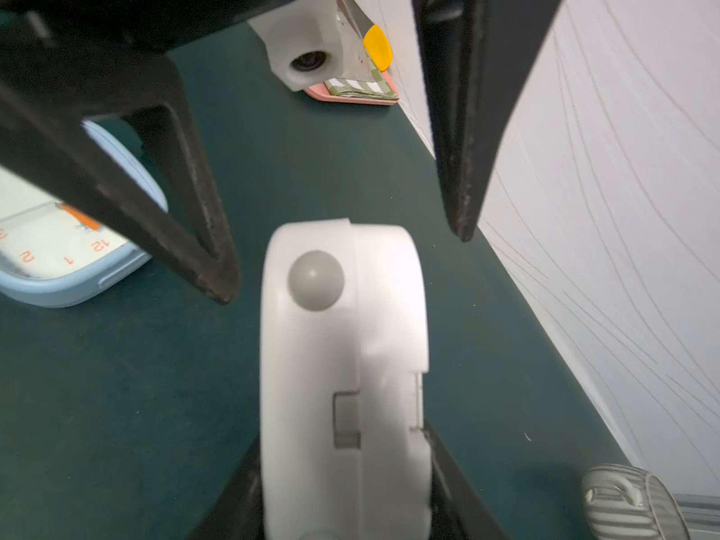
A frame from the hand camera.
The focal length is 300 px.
1. Relative to the camera, is the surface at (x=326, y=439) nearer than the surface at (x=628, y=153)?
yes
2. Distance of the white alarm @ (x=344, y=326) from the lens?
2.8 in
3. The surface at (x=583, y=166) — depth?
18.4 in
4. Identify the one closer to the camera: the surface at (x=329, y=348) or the surface at (x=222, y=427).
the surface at (x=329, y=348)
